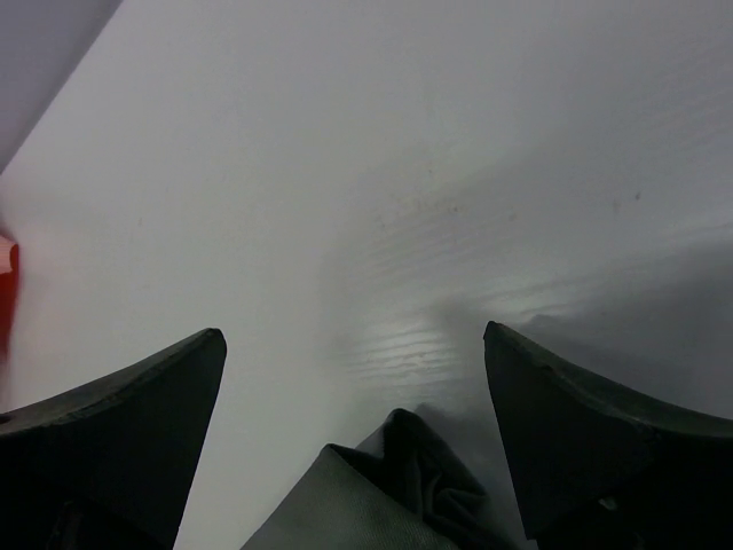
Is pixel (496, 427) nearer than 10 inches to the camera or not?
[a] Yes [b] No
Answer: [a]
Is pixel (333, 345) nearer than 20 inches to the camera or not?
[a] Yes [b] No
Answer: [a]
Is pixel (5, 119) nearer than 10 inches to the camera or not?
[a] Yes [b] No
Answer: [b]
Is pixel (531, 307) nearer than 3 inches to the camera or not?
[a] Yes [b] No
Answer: [b]
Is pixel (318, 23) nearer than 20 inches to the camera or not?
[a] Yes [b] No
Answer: [a]
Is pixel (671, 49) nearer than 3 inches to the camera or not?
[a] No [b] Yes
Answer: [a]
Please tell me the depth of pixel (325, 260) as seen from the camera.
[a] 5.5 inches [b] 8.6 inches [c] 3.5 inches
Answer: [b]
